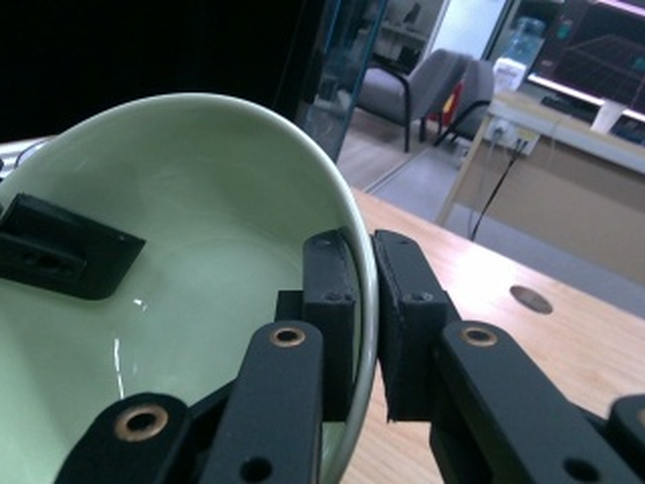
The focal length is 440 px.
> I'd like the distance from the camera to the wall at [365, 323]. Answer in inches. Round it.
3
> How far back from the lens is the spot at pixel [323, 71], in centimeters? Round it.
161
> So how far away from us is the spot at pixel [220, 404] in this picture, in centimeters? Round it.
6
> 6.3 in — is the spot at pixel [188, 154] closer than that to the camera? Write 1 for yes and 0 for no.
1
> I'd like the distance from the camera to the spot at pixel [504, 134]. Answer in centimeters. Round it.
153
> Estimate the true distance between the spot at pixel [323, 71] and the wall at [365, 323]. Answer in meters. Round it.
1.66
